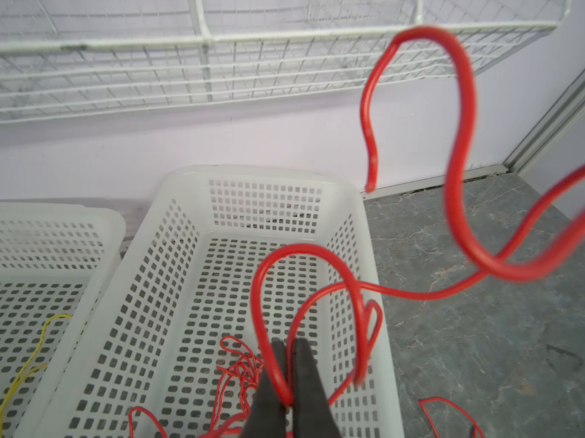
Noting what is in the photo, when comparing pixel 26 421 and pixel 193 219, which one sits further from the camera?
pixel 193 219

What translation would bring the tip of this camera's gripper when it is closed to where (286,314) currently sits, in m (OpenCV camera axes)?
(-0.004, 0.071, 0.239)

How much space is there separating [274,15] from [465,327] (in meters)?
0.432

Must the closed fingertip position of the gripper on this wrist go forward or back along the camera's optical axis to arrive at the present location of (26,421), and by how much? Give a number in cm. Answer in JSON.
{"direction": "forward", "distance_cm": 8.0}

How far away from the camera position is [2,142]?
0.258 m

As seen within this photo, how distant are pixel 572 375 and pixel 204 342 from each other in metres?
0.461

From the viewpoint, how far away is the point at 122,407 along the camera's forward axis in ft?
0.762

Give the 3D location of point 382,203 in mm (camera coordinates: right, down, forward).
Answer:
(169, -27, 474)

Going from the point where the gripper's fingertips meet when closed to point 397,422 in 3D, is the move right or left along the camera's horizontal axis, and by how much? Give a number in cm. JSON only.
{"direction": "right", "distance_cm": 8.4}

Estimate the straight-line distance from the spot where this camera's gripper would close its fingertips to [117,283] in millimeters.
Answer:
225

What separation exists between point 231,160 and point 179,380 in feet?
0.896

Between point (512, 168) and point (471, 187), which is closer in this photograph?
point (471, 187)

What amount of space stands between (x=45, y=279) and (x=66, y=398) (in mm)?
231

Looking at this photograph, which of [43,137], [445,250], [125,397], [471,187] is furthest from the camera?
[471,187]

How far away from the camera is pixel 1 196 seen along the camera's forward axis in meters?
0.297

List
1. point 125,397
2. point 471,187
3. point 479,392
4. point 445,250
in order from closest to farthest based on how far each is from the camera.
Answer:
1. point 125,397
2. point 479,392
3. point 445,250
4. point 471,187

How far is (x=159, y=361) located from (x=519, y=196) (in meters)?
0.680

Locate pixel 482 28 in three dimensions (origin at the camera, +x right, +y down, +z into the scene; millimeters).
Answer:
(109, -103, 145)

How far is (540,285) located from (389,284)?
23.8cm

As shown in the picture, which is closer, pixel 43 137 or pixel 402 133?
pixel 43 137

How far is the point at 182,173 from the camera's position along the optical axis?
0.334 metres

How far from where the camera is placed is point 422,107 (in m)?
0.408

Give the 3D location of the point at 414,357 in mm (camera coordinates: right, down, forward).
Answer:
(154, 165, 320)

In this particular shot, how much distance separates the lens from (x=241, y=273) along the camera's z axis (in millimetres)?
361

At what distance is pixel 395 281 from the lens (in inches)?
14.97

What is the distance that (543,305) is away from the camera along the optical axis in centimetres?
37.5

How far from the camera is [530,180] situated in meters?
0.583
